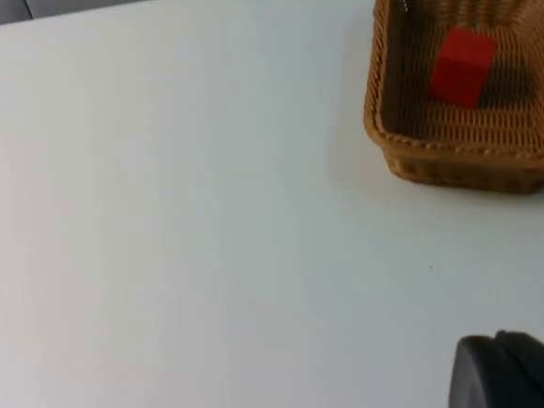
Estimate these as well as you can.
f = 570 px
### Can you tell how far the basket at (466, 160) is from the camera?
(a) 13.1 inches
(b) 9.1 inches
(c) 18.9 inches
(c) 18.9 inches

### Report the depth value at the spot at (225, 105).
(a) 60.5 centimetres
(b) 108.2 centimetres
(a) 60.5 centimetres

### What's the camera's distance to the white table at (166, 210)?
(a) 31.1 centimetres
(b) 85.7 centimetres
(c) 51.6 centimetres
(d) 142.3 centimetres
(c) 51.6 centimetres

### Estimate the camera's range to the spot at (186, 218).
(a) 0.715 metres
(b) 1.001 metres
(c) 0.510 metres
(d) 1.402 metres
(c) 0.510 metres

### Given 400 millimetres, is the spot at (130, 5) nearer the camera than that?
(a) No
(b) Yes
(a) No

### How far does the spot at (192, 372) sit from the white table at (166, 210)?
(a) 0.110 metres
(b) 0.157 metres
(b) 0.157 metres

